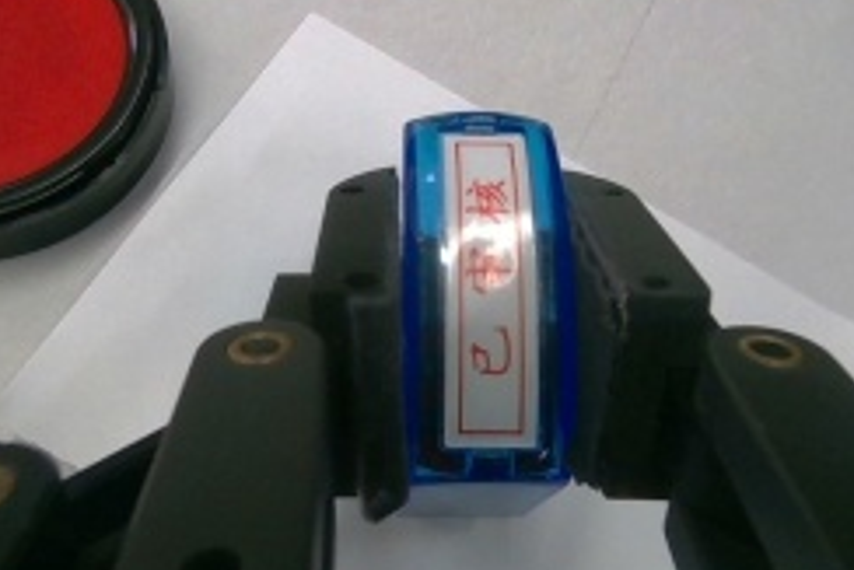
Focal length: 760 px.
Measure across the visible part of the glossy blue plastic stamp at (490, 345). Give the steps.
Physical span: about 5.7 cm
Endpoints: (490, 113), (490, 512)
Span in the image = 512 - 113 = 399 px
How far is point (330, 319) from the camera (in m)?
0.085
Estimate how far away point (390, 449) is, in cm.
9.2
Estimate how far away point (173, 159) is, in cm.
14.1
